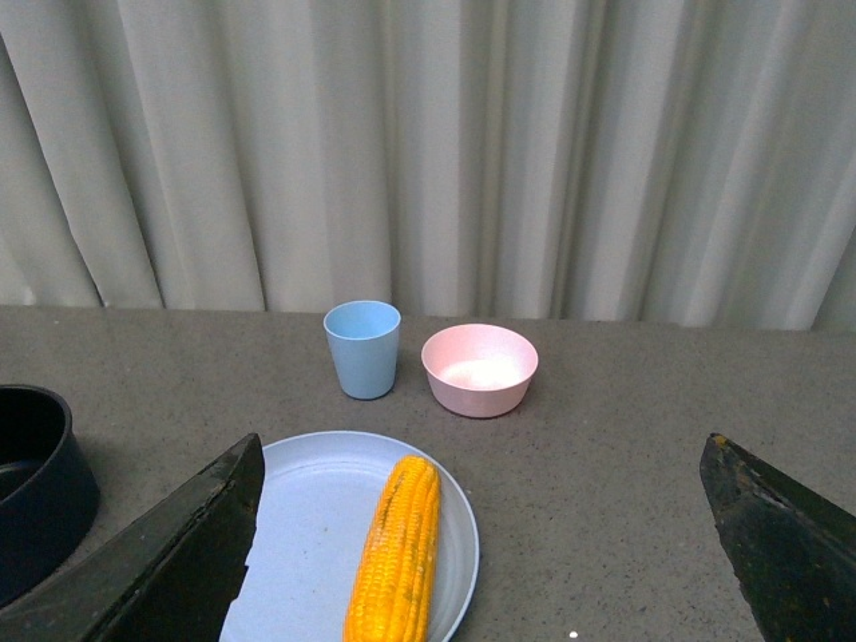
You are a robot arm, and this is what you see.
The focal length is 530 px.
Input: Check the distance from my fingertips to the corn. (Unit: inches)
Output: Distance is 10.3 in.
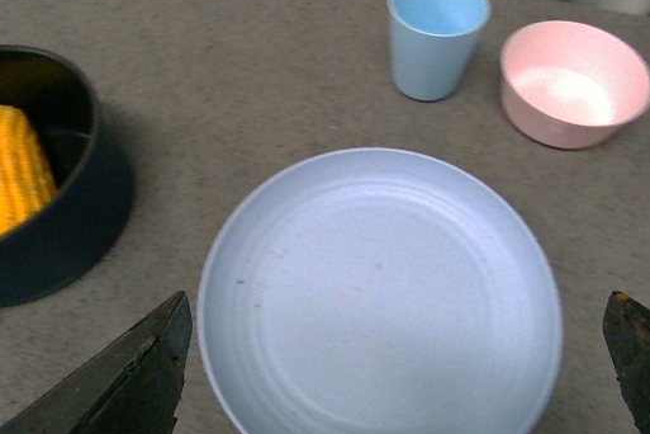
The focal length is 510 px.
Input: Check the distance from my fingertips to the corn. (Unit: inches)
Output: Distance is 13.5 in.
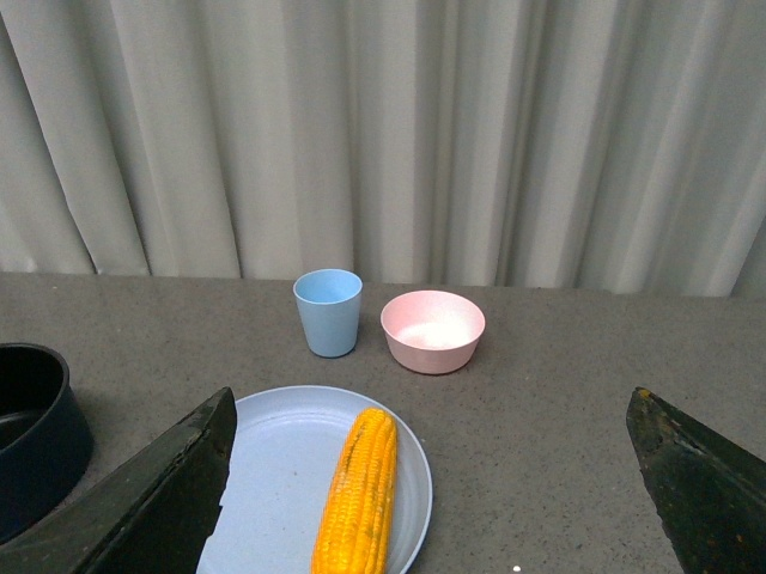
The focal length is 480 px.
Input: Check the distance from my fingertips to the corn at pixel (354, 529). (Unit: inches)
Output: Distance is 10.2 in.
